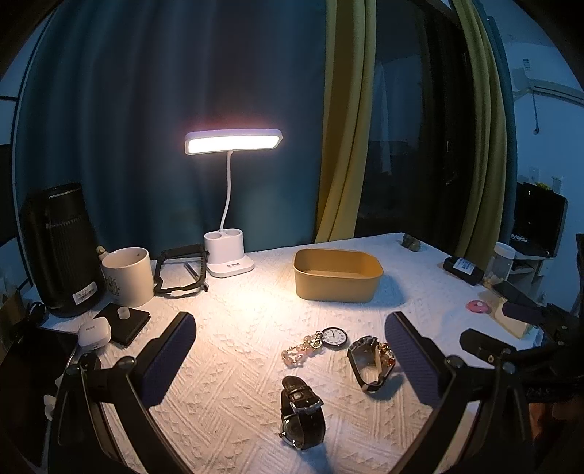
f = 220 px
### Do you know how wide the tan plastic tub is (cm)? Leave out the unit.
14.8

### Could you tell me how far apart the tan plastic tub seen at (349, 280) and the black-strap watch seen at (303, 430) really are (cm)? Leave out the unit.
26.2

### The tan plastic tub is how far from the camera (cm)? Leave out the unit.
36.5

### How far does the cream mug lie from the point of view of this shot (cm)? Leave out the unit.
29.8

